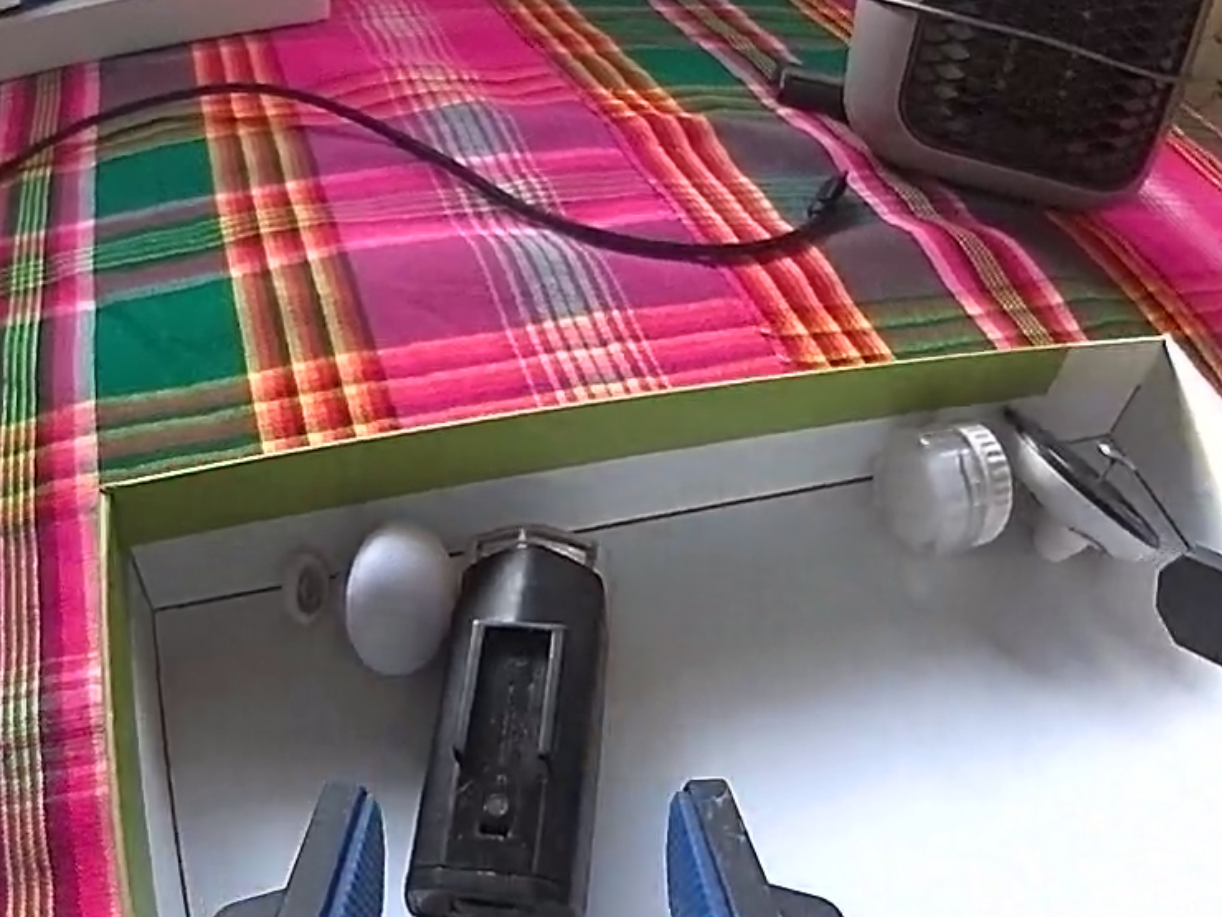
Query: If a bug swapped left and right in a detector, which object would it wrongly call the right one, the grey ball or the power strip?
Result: the power strip
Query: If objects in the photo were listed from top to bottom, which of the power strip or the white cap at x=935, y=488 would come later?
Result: the white cap
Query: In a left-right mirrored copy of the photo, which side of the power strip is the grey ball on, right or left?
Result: left
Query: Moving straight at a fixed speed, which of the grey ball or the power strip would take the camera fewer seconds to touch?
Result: the grey ball
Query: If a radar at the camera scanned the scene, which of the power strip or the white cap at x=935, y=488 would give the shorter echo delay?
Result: the white cap
